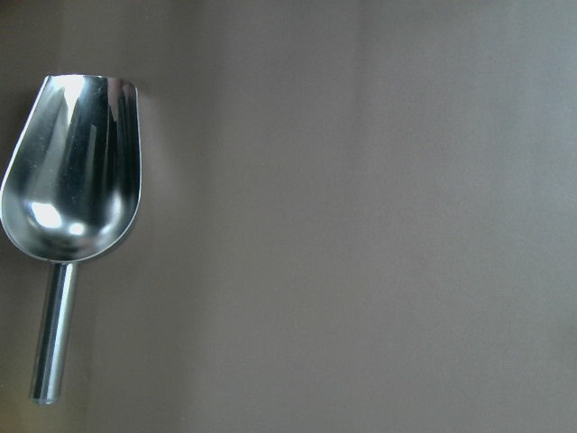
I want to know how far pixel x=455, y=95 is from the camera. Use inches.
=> Looks like 13.5 inches.
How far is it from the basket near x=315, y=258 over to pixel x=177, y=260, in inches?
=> No basket in view, so I can't say.
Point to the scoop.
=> x=77, y=180
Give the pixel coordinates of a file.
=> There isn't a file in this view.
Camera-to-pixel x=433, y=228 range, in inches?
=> Roughly 13.5 inches.
